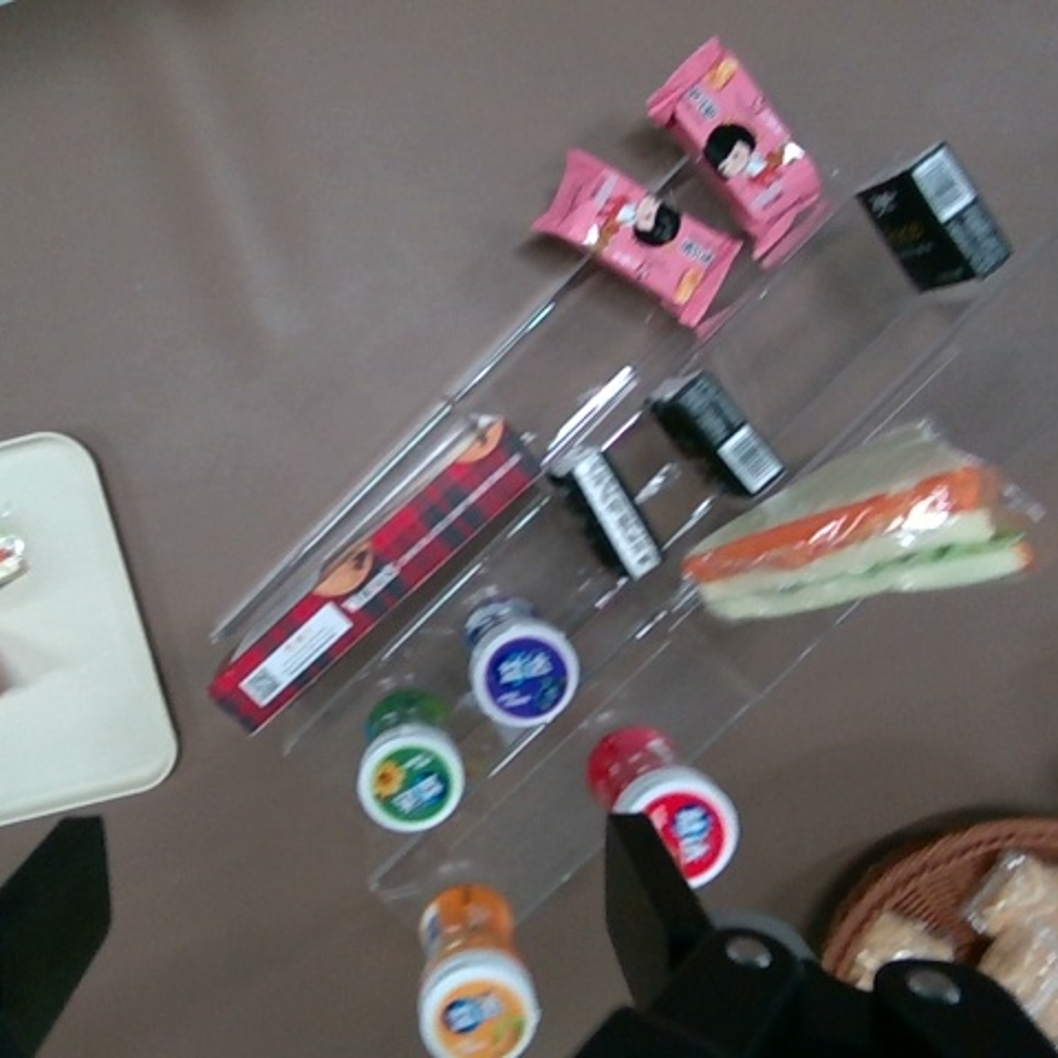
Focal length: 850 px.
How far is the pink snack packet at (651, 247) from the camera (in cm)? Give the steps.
Real span ≈ 11.8 cm
Opposite edges: (558, 192), (719, 287)
Apparent span = sqrt((719 - 558)^2 + (287 - 192)^2) = 187 px
Depth = focal length * real span / apparent span = 850 * 11.8 / 187 = 53.6 cm
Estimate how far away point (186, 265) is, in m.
0.58
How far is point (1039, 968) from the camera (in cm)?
58.5
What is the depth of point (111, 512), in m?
0.60
